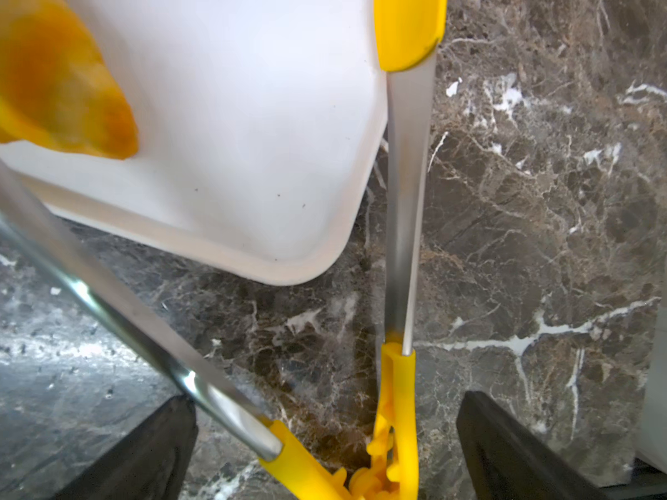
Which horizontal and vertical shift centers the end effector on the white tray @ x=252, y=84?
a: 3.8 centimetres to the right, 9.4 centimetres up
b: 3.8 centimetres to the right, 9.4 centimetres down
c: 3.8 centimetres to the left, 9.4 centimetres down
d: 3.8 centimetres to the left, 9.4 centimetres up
d: 3.8 centimetres to the left, 9.4 centimetres up
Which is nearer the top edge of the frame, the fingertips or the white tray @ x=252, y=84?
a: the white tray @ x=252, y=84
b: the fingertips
a: the white tray @ x=252, y=84
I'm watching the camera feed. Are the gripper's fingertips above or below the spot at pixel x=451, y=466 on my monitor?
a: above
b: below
a: above
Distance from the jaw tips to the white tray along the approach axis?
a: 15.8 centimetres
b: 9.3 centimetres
b: 9.3 centimetres
